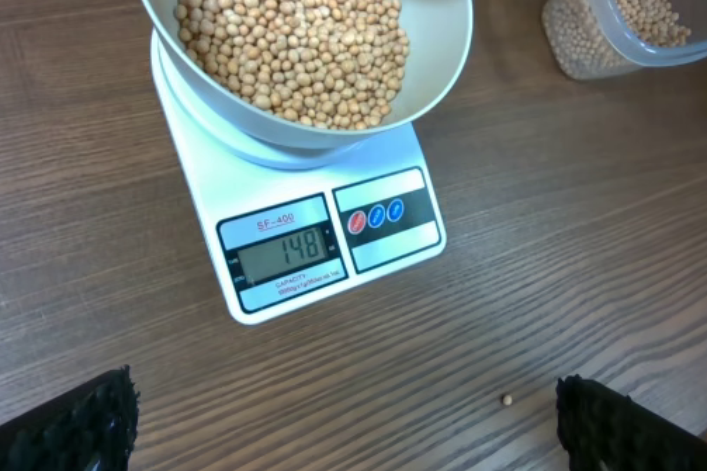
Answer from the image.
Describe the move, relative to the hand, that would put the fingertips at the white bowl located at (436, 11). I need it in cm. 4.5 right, 7.4 up, 22.1 forward
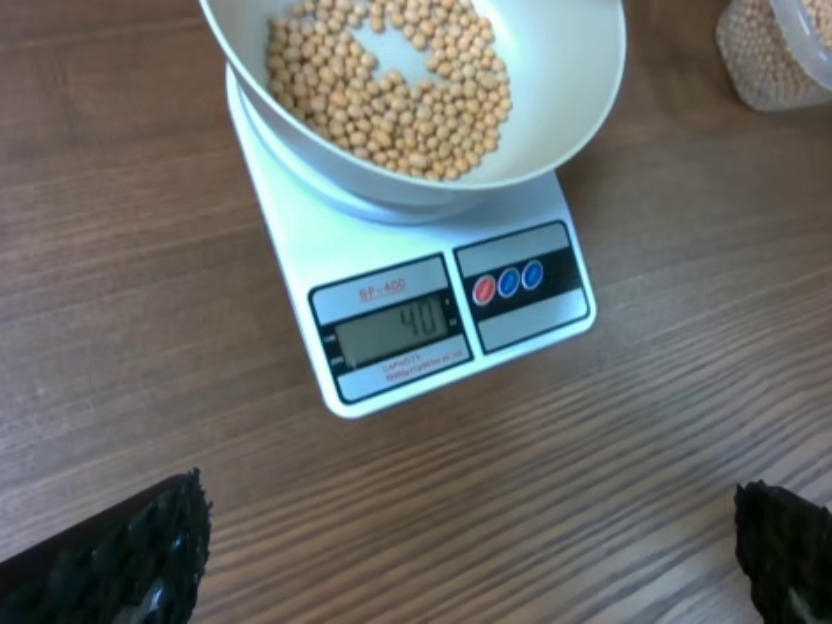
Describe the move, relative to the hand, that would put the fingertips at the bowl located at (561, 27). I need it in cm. 3.5 right, 7.3 up, 22.7 forward
